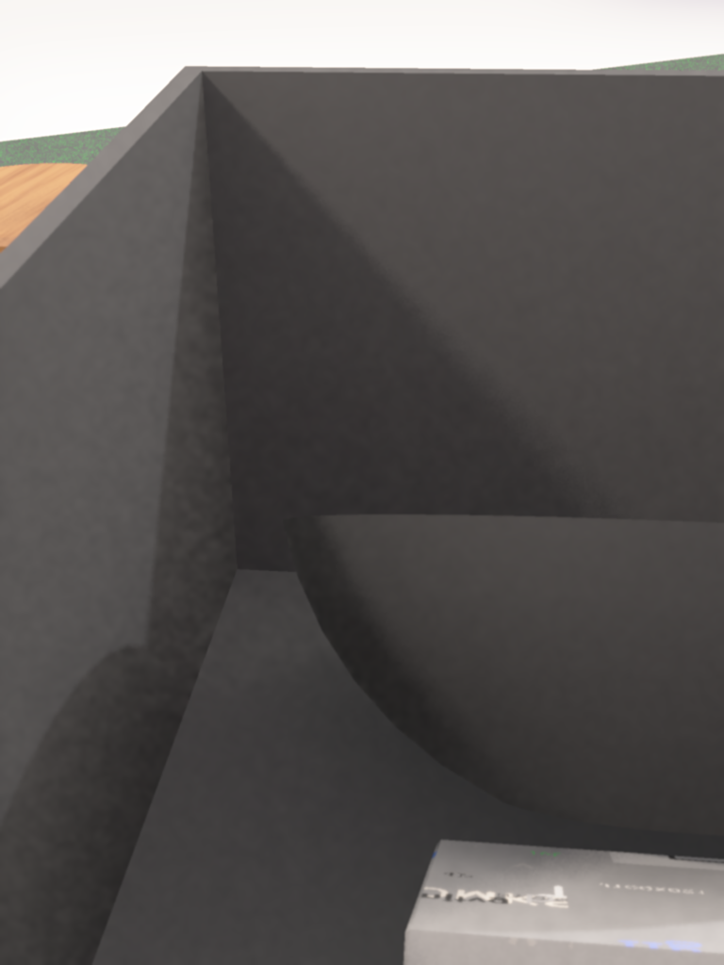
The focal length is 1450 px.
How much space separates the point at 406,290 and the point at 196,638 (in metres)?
0.12

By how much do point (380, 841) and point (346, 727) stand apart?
4.8 cm

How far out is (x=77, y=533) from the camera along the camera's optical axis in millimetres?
317

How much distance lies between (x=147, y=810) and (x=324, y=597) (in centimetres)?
10.0

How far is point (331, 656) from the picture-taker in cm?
44.8

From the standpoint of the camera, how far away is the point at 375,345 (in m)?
0.45

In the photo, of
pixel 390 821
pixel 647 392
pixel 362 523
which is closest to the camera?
pixel 362 523

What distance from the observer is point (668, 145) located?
1.334ft

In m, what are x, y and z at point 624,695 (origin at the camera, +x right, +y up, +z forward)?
(0.050, -0.041, 0.276)

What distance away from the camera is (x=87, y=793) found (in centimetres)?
33.1

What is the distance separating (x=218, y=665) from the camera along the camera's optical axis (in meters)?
0.44

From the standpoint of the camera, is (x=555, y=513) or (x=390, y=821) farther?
(x=555, y=513)

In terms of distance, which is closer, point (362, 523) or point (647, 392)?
point (362, 523)

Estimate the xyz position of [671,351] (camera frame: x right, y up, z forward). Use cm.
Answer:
(9.3, 3.9, 43.6)

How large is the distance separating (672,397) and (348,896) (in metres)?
0.18

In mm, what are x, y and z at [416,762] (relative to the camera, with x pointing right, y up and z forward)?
(15, -78, 403)

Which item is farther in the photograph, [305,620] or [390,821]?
[305,620]

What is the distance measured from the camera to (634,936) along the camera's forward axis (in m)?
0.24

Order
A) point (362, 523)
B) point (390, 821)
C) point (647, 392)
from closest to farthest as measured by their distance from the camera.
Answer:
1. point (362, 523)
2. point (390, 821)
3. point (647, 392)

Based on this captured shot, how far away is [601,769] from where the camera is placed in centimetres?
29.1

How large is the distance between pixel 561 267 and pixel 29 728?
0.22m

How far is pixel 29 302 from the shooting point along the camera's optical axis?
0.28 meters

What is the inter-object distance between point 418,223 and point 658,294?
7.4 cm
